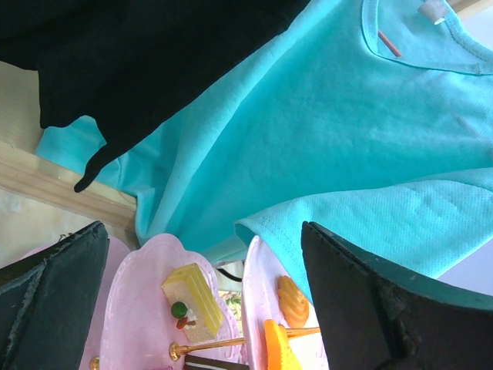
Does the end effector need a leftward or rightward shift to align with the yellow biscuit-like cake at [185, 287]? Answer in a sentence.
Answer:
To center on the yellow biscuit-like cake at [185, 287], the arm must translate left.
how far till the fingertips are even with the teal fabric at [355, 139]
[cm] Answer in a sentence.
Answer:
Ignoring sideways offset, the teal fabric at [355, 139] is ahead of the fingertips along the tool axis by 13.2 centimeters.
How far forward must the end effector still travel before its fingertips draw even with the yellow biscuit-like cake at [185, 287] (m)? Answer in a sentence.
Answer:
The axial distance from the jaws to the yellow biscuit-like cake at [185, 287] is 0.044 meters.
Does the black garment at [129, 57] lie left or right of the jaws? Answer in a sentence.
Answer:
To center on the black garment at [129, 57], the arm must translate left.
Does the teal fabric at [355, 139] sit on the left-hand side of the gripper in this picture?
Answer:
nope
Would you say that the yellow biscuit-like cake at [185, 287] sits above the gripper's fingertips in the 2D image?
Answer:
Nope.
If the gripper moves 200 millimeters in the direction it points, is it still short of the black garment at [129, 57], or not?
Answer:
nope
